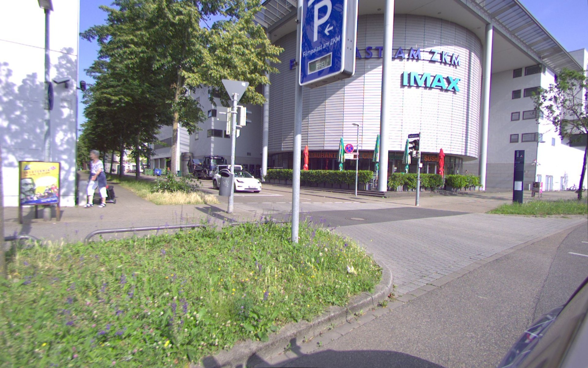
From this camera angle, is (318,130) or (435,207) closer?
(435,207)

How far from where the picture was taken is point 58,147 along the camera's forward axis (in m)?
8.59

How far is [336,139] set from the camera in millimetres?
30164

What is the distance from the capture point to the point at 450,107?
3006cm

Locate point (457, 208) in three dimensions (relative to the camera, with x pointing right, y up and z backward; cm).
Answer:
(788, -127, -1426)

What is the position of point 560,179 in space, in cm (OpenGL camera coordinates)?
(3988, 18, -4482)

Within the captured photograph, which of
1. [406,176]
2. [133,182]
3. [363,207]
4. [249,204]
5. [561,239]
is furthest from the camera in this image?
[406,176]

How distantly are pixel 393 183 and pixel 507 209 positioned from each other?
26.7 ft

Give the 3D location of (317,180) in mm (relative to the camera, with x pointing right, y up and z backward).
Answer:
(2291, -19, -25568)

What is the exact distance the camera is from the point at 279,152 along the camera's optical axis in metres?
37.7

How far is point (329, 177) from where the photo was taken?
2436 centimetres

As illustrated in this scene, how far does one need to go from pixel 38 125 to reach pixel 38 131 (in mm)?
144

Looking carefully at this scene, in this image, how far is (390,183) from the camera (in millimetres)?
21027

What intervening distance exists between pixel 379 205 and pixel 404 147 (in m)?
16.2

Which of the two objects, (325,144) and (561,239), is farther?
(325,144)

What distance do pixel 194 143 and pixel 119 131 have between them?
23.4 meters

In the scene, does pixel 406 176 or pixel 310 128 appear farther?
pixel 310 128

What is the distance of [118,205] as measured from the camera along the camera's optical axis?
9.61 m

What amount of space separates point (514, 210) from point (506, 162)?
3603 centimetres

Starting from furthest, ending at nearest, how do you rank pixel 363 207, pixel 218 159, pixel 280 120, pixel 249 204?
pixel 218 159
pixel 280 120
pixel 363 207
pixel 249 204

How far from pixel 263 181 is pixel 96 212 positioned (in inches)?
1006

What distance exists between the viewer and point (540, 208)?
13373 millimetres

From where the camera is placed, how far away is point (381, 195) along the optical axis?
768 inches
